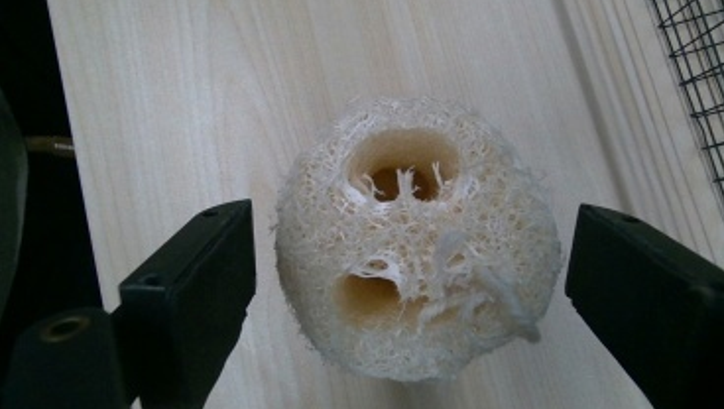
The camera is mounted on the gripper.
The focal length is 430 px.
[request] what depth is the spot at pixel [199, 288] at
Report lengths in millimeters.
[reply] roughly 72 millimeters
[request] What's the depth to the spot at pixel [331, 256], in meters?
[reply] roughly 0.092 meters
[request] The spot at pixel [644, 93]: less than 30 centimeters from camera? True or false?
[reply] true
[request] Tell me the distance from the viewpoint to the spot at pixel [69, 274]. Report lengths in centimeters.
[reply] roughly 27.3 centimeters
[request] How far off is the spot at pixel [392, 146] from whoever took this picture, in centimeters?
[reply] roughly 9.5 centimeters
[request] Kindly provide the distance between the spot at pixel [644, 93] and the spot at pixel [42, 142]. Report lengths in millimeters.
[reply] roughly 348 millimeters
